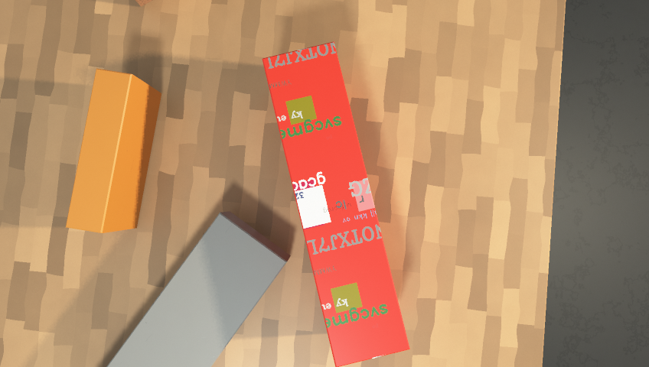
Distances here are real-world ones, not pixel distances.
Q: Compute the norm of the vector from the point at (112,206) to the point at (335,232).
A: 15.2 cm
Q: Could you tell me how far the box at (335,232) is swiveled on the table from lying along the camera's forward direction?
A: 15 degrees
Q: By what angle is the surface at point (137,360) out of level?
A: 0 degrees
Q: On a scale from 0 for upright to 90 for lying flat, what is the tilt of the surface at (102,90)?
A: 90 degrees
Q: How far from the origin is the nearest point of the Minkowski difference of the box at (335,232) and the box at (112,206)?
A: 8.9 cm
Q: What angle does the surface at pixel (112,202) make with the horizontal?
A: 90 degrees
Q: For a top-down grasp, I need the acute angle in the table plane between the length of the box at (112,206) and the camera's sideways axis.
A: 81 degrees
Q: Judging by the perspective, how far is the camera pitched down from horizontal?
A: 88 degrees
